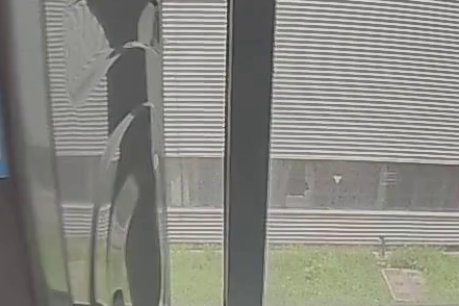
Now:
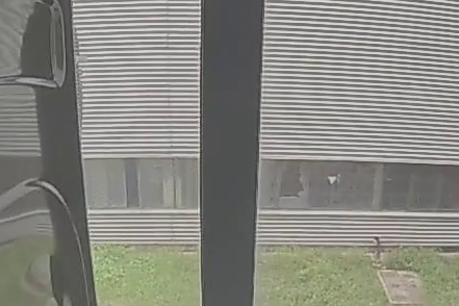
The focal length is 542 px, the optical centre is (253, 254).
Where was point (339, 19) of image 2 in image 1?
[333, 18]
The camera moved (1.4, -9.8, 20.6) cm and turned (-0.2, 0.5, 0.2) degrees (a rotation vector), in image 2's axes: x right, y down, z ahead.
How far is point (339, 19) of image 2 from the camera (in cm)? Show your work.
Match in image 1: (333, 18)
Lens distortion: too large to triangulate
Depth ≈ 70.5 cm
